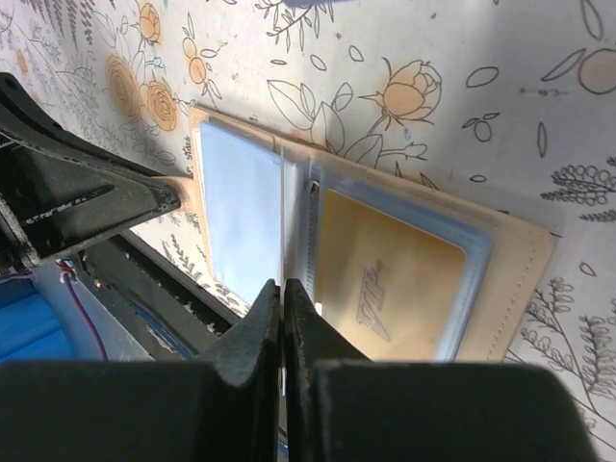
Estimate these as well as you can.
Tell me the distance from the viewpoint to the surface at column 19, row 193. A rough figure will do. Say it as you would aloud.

twenty-one centimetres

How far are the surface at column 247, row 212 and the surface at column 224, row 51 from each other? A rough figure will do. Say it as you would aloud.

seven centimetres

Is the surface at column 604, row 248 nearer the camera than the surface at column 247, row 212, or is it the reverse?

the surface at column 604, row 248

